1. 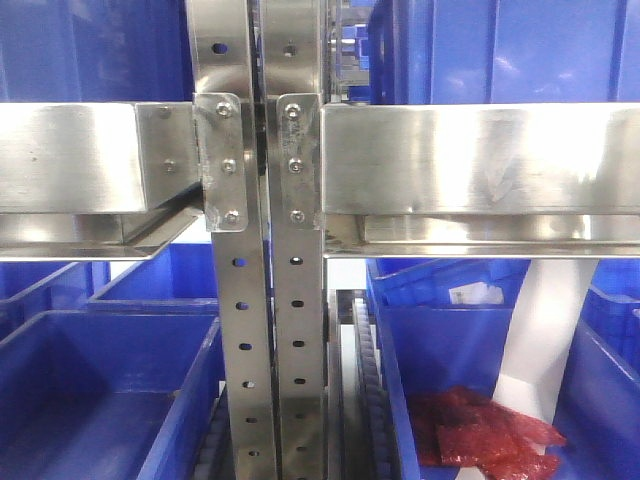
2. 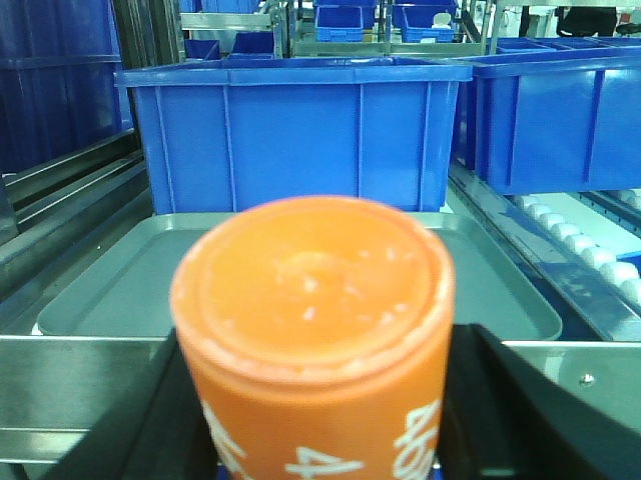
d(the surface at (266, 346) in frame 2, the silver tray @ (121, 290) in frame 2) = 37.8 centimeters
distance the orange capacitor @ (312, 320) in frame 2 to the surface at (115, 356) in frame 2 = 27.5 centimeters
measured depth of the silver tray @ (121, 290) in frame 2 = 41.5 centimeters
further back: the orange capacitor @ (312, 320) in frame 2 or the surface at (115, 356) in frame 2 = The surface at (115, 356) in frame 2
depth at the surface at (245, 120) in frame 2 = 50.1 centimeters
